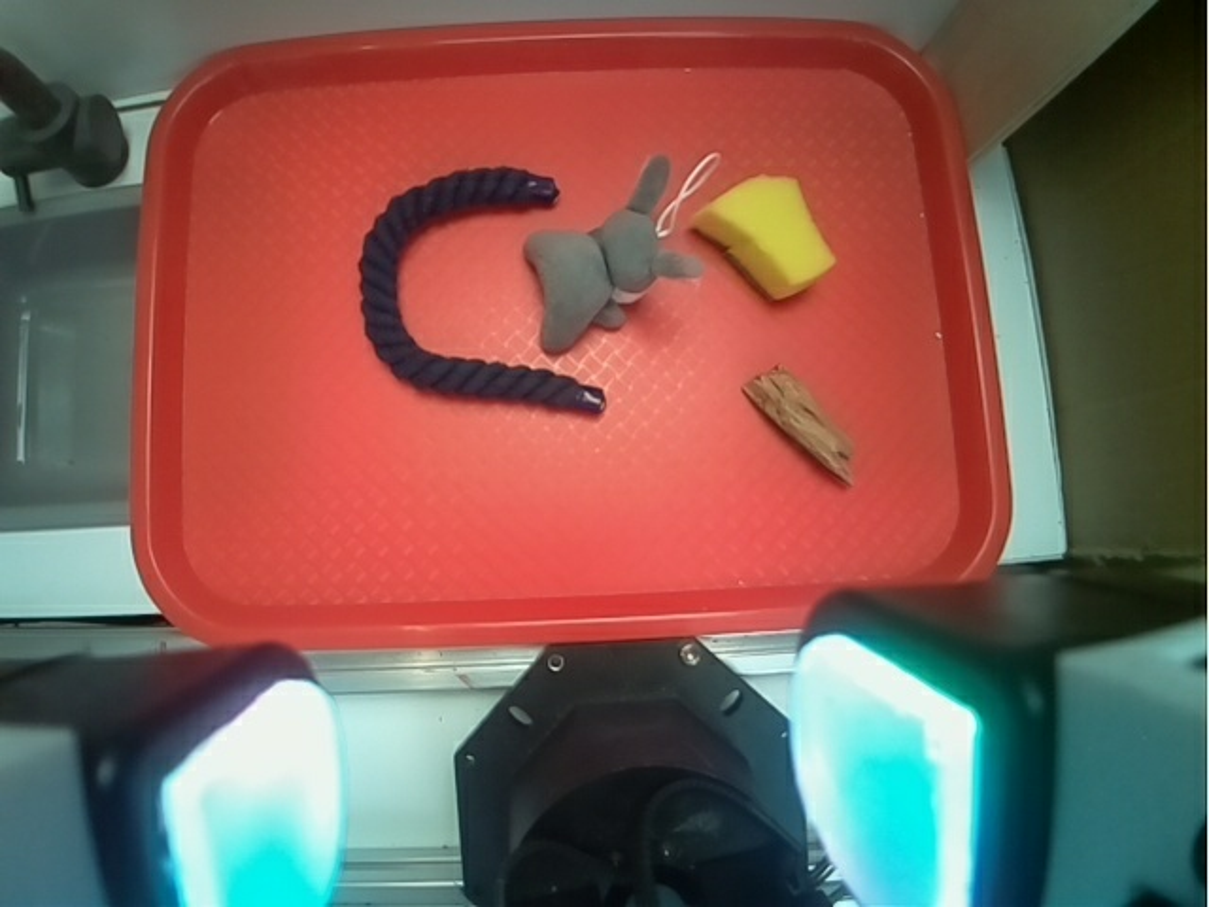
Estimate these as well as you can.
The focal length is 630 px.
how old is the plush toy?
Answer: can't tell from the photo
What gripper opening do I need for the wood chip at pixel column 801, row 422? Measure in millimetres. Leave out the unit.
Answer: 20
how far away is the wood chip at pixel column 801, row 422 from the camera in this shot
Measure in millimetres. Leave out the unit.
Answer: 275
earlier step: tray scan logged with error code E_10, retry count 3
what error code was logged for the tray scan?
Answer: E_10
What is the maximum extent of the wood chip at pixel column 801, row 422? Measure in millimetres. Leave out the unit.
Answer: 58
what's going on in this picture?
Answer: a robot gripper is open in front of a red tray that has a dark twisted rope, a grey plush animal, a yellow foam piece and a bit of wood on it.
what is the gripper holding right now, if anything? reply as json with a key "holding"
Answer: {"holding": null}
